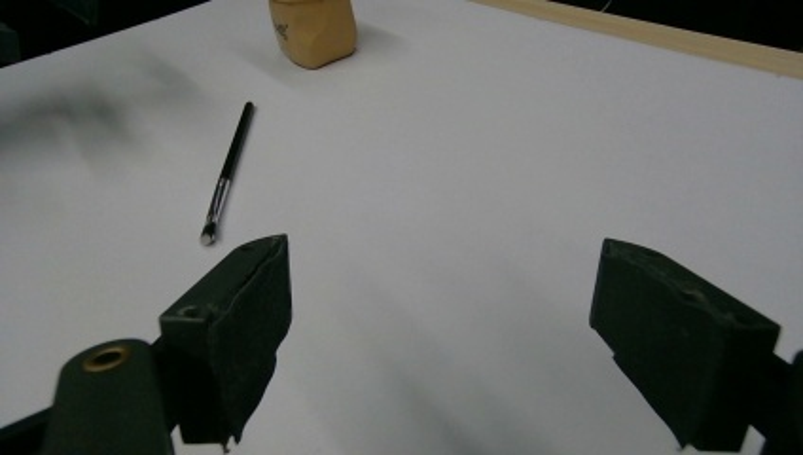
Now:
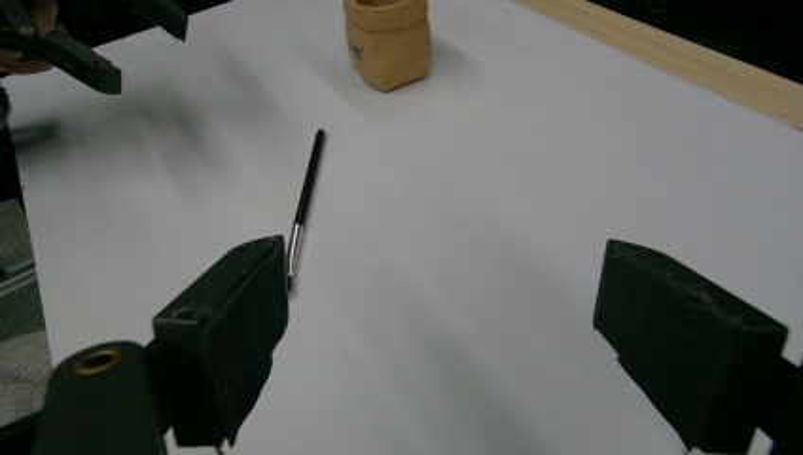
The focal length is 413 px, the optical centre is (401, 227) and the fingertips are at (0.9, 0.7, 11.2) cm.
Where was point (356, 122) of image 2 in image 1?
[284, 95]
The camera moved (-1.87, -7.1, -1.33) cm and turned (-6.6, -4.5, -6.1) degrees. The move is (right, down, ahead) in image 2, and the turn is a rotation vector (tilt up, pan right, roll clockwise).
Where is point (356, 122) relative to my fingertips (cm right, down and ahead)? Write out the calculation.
In image 1: (284, 95)
Lens distortion: small
Without the rotation = (284, 95) rotated by (6.6, 4.5, 6.1) degrees = (331, 33)
Disparity in y = 33 - 122 = -89 px
Pixels from centre = 33 - 227 = -194 px
Depth = (focal length · move down - pixels from centre · move ahead) / disparity = (413 · (-7.1) - (-194) · (-1.33)) / (-89) = (-2932.3 - 258.02) / (-89) = -3190.32 / (-89) = 35.8 cm
Right of the camera = (x - centre x) · depth / focal length = (356 - 401) · 35.8 / 413 = -3.9 cm
Down from the camera = (y - centre y) · depth / focal length = (122 - 227) · 35.8 / 413 = -9.1 cm
From the fingertips = (right, down, depth) - fingertips = (-3.9, -9.1, 35.8) - (0.9, 0.7, 11.2) = (-4.8, -9.8, 24.6) cm
Would closing now pinch that exact spot? no
